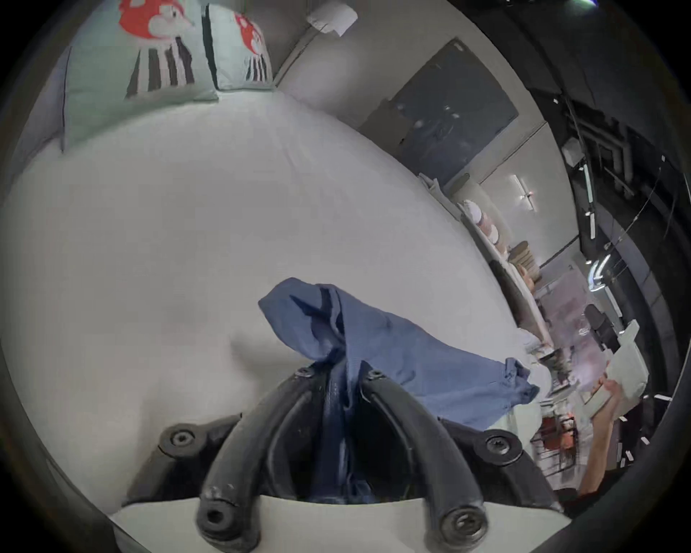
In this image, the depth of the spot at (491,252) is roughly 191 cm.
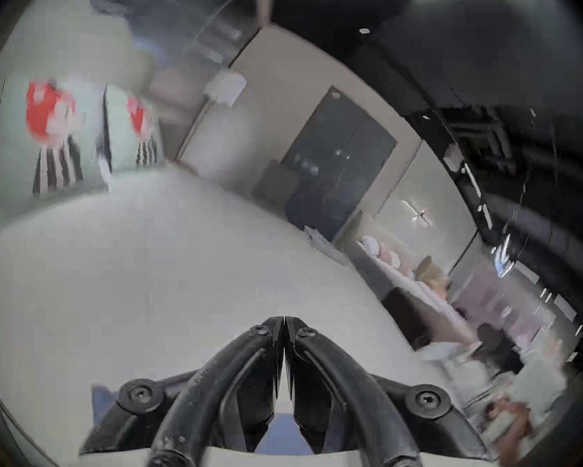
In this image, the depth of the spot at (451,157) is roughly 289 cm.
